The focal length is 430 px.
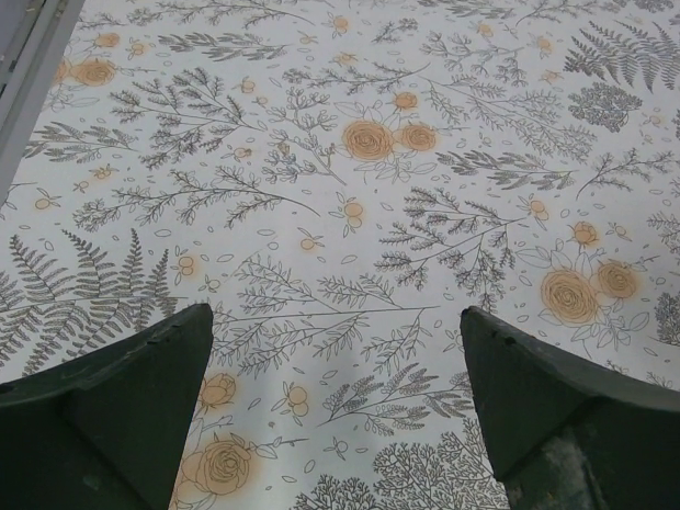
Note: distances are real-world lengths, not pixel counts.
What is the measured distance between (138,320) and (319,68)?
0.814 ft

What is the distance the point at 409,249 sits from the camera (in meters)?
0.291

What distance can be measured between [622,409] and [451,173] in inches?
10.90

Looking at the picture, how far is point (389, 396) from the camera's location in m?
0.246

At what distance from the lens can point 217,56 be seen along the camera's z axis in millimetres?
358

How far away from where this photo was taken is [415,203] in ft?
1.014

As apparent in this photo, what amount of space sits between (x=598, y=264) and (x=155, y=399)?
0.993 ft

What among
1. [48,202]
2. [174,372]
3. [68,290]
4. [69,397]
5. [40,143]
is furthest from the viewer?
[40,143]

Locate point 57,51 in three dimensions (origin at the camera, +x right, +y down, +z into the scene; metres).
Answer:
(-0.232, -0.168, 0.350)

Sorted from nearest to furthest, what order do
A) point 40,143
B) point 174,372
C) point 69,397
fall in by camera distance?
point 69,397 < point 174,372 < point 40,143

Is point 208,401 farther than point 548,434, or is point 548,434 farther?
point 208,401

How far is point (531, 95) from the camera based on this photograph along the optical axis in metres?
0.374

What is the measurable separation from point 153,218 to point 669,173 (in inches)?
15.79

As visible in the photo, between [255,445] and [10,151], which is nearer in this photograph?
[255,445]

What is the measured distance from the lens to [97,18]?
1.201 ft

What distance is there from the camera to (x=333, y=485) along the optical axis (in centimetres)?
22.2

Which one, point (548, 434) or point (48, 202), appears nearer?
point (548, 434)

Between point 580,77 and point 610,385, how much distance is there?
40.2cm

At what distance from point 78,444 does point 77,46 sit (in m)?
0.382

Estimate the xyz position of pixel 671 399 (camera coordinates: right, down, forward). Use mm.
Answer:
(56, 25, 71)

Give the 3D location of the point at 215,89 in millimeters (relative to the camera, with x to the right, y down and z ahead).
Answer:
(-99, -132, 341)

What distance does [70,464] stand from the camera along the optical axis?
0.236ft

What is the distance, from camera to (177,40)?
36.3cm
